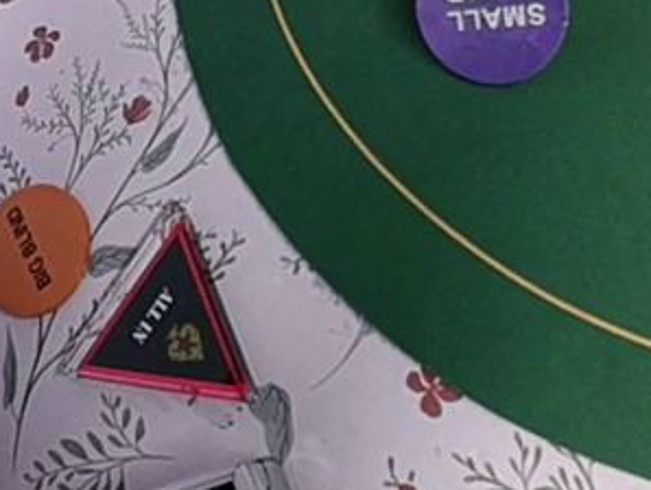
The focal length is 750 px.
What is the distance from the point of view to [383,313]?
0.708ft

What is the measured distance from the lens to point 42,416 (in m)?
0.24

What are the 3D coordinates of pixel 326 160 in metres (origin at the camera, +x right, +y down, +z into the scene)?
(0.000, -0.026, 0.232)

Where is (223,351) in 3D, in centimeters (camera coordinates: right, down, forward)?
(-3.1, 3.2, 22.3)

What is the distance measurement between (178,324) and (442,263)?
0.273 feet

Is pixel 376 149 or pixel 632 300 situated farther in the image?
pixel 376 149

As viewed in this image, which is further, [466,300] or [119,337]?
[119,337]

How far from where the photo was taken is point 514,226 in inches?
8.35

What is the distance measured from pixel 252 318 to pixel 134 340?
0.04 meters

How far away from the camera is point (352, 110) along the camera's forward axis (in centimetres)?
23.4

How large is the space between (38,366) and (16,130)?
93mm

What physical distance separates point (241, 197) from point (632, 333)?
127mm

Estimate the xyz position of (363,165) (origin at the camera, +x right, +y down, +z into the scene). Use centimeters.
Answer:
(1.2, -2.5, 22.8)

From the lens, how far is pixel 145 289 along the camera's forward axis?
23.4 cm

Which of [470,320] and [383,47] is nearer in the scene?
[470,320]

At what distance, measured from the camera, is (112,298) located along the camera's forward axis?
0.24 meters

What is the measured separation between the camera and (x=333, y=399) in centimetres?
21.5

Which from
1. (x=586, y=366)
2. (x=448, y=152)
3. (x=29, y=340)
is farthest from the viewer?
(x=29, y=340)

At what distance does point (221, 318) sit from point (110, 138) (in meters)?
0.08

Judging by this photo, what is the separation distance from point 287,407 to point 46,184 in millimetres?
120

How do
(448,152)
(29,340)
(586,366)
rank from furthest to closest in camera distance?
(29,340)
(448,152)
(586,366)

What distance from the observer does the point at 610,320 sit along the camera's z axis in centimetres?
19.9

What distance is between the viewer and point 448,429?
0.20 meters
